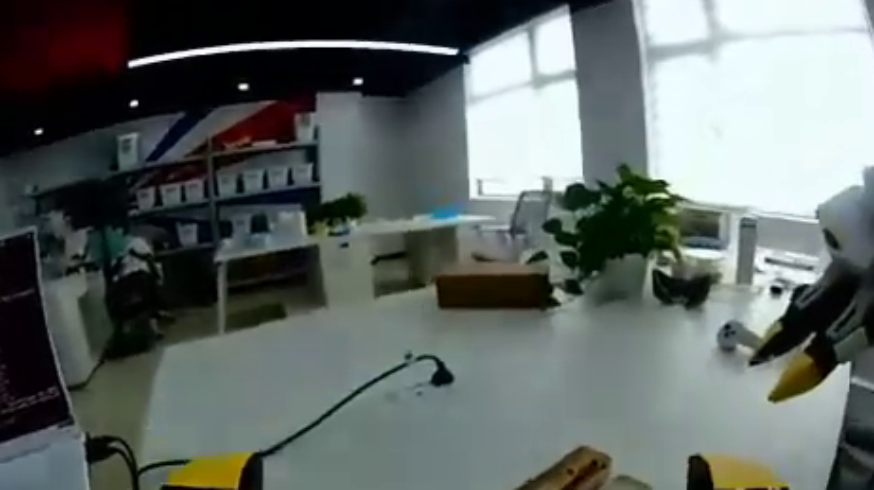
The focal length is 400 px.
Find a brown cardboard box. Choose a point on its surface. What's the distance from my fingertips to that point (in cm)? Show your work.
Where the fingertips would meet: pixel (481, 430), depth ≈ 12.4 cm
Brown cardboard box: pixel (487, 284), depth ≈ 104.5 cm
Forward = object depth - fingertip depth = 104.5 - 12.4 = 92.1 cm
Right of the fingertips ≈ -0.3 cm
Down from the fingertips ≈ -2.7 cm
Straight-line distance = √(forward² + right² + down²) = √(92.1² + (-0.3)² + (-2.7)²) = 92.1 cm
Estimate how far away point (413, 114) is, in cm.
571.6
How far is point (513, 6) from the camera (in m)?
3.46
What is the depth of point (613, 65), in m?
2.71
